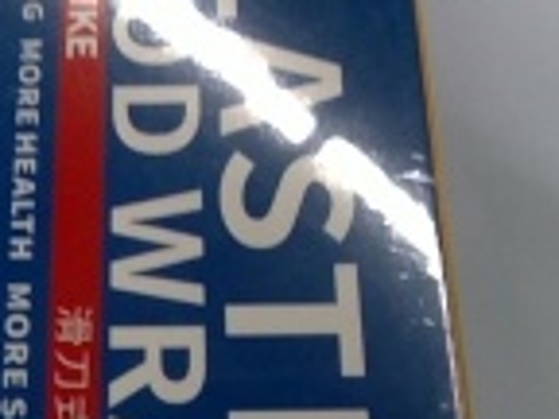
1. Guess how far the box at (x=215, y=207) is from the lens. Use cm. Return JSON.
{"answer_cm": 9.0}
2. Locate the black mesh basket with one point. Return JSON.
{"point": null}
